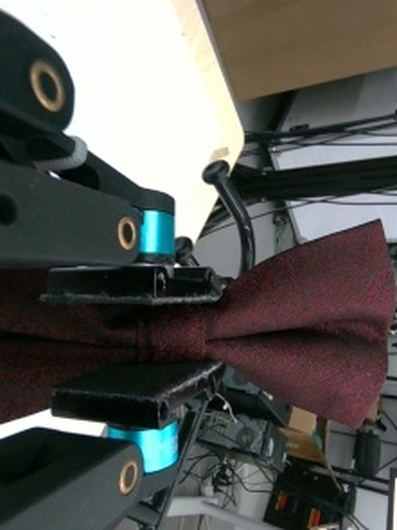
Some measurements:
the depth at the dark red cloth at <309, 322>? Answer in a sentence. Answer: The dark red cloth at <309, 322> sits 10cm from the camera.
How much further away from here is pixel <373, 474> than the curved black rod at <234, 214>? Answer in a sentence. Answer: The depth of pixel <373, 474> exceeds that of the curved black rod at <234, 214> by 209cm.
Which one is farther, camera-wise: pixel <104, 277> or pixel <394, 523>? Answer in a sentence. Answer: For pixel <104, 277> versus pixel <394, 523>, the deeper object is pixel <394, 523>.
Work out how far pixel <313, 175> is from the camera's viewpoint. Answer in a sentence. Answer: Pixel <313, 175> sits 127cm from the camera.
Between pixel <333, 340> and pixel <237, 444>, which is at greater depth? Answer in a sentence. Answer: Checking pixel <333, 340> against pixel <237, 444>, the farther from the camera turns out to be pixel <237, 444>.
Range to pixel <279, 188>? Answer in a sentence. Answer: From the lens, pixel <279, 188> is about 134cm away.
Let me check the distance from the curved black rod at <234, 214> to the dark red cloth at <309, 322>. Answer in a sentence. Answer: Between the curved black rod at <234, 214> and the dark red cloth at <309, 322>, the distance is 10cm.
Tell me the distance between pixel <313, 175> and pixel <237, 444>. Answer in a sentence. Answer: The real-world distance between pixel <313, 175> and pixel <237, 444> is approximately 105cm.
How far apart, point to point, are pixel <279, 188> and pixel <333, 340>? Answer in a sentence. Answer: Taking depth into account, pixel <279, 188> and pixel <333, 340> are 129cm apart.
